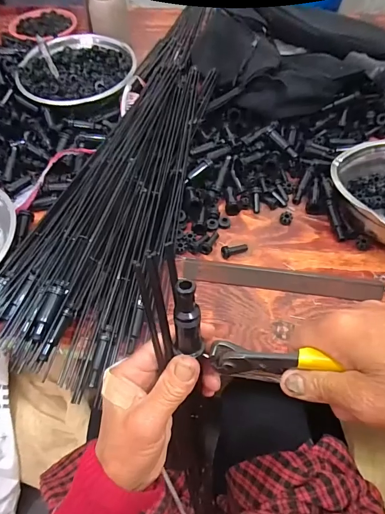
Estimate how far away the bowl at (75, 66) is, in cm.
70.9
